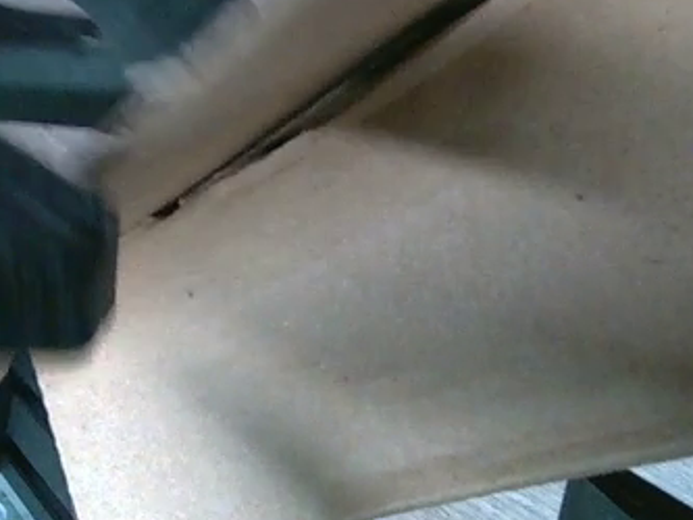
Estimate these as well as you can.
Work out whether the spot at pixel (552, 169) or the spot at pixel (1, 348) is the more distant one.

The spot at pixel (552, 169) is further away.

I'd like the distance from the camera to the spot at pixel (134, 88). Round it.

About 3 inches.

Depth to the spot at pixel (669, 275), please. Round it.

3 inches or so.

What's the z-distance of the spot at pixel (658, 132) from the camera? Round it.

It's about 3 inches away.

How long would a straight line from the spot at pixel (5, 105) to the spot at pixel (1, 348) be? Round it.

Close to 2 inches.

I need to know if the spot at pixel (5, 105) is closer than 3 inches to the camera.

no

